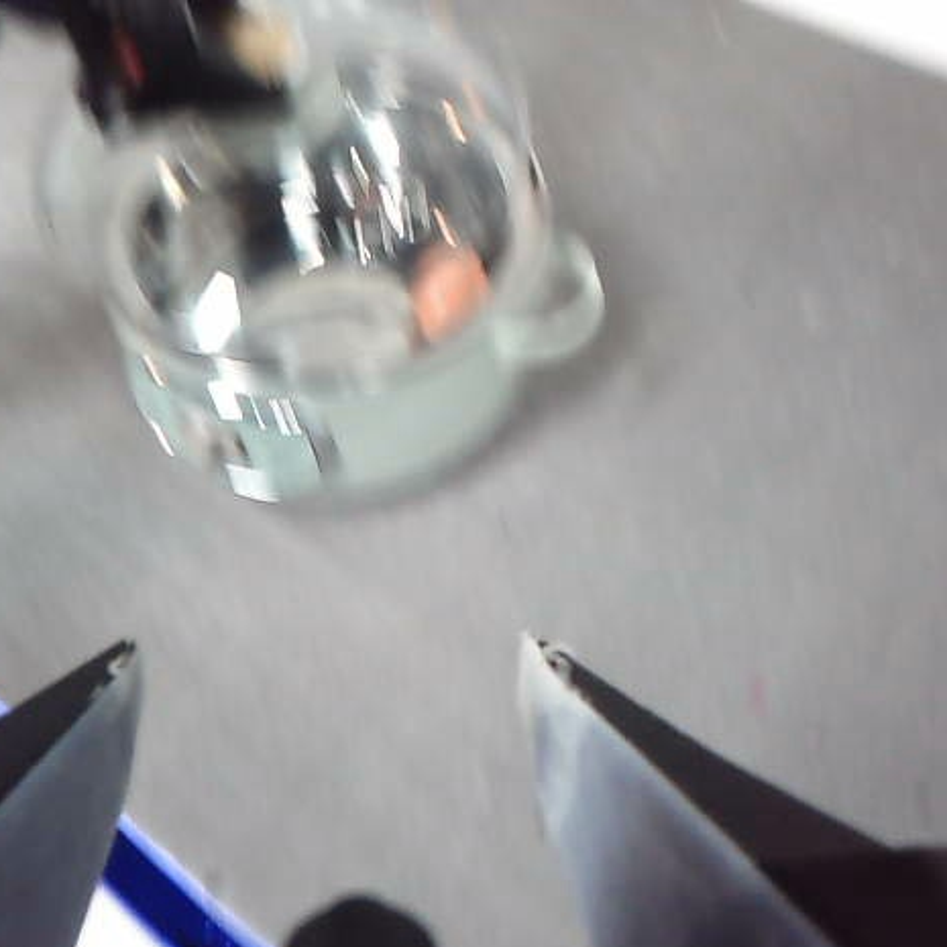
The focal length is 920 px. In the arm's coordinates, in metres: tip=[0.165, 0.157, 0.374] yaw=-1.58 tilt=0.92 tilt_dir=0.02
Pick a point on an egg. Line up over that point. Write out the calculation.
Egg: pixel (449, 294)
Spot straight below the gripper: (363, 908)
Offset right in the picture ≈ 0.049 m
Offset up in the picture ≈ 0.321 m
Picture right, in the arm's axes = (cos(yaw), sin(yaw)) = (cos(-1.58), sin(-1.58)) = (-0.009, -1.000)
Picture up, in the arm's axes = (-sin(yaw), cos(yaw)) = (1.000, -0.009)
Move = offset right × picture right + offset up × picture up = 0.049 × (-0.009, -1.000) + 0.321 × (1.000, -0.009) = (0.321, -0.052) m
Target = tip + move = (0.165, 0.157) + (0.321, -0.052) = (0.486, 0.105) m
Distance to move = √(0.321² + (-0.052)²) = 0.325 m
Already lined up (within 0.02 m)? 0.325 ≥ 0.02, so no
